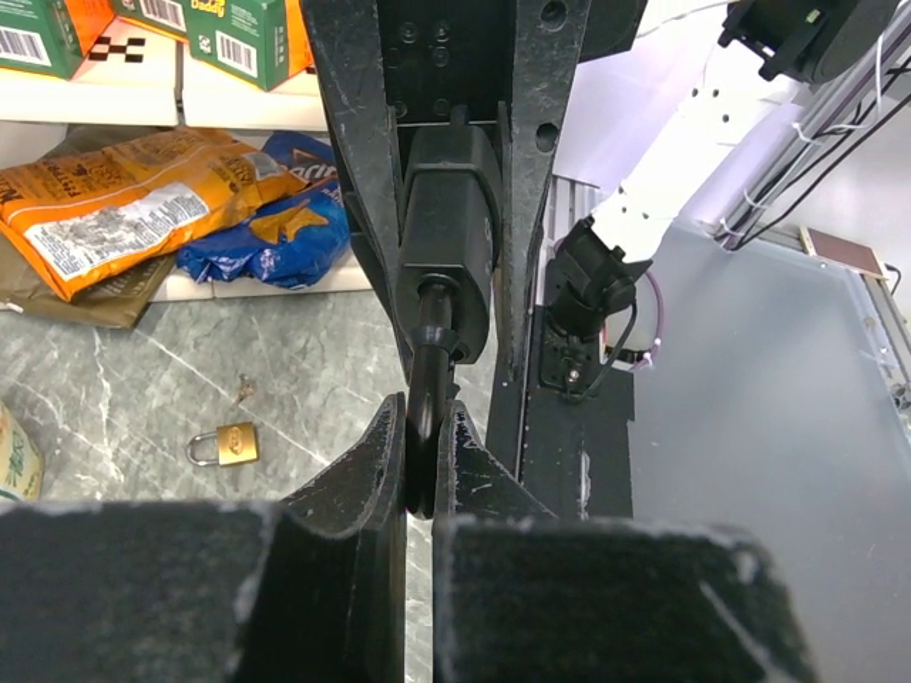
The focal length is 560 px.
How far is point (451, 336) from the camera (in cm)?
13.5
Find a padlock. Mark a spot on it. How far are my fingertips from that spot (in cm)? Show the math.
Where the fingertips would meet: pixel (431, 411), depth ~ 14.9 cm
Padlock: pixel (235, 440), depth ~ 49.2 cm
Forward = object depth - fingertip depth = 49.2 - 14.9 = 34.3 cm
Right of the fingertips ~ -18.7 cm
Down from the fingertips ~ 6.7 cm
Total distance = sqrt(forward**2 + right**2 + down**2) = sqrt(34.3**2 + (-18.7)**2 + 6.7**2) = 39.6 cm
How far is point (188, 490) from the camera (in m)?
0.468
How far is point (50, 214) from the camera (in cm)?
49.6
